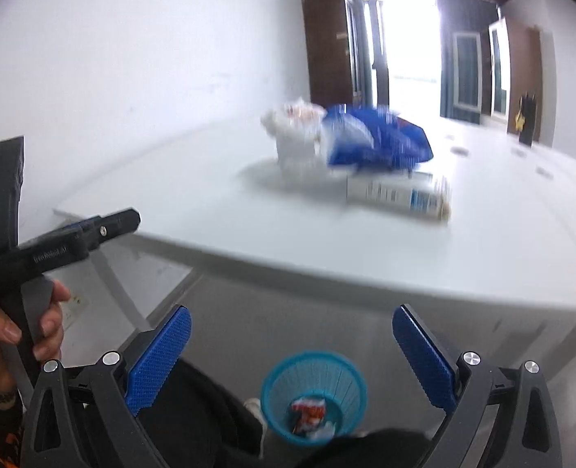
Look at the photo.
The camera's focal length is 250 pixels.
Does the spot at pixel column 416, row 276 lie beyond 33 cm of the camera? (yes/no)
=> no
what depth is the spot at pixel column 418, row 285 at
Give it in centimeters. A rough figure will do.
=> 18
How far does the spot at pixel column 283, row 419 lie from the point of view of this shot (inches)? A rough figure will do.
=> 25
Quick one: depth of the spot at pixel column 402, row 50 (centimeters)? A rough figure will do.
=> 244
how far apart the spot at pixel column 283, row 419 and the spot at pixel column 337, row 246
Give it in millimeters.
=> 698
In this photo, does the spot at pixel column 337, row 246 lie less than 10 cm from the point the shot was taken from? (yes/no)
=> no
